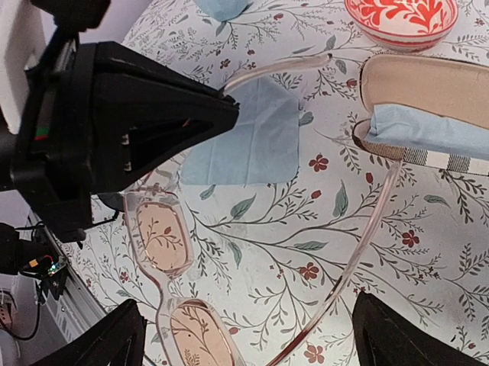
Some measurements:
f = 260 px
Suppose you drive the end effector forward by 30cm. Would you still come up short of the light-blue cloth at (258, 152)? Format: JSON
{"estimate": false}
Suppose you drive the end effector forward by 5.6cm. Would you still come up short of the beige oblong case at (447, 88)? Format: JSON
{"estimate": true}
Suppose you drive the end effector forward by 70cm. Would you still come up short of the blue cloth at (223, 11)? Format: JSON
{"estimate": false}
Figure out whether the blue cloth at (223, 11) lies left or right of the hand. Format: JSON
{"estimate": "left"}
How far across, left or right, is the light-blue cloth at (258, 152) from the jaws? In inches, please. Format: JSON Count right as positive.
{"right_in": 0.5}
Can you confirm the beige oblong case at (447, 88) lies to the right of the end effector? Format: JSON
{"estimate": true}
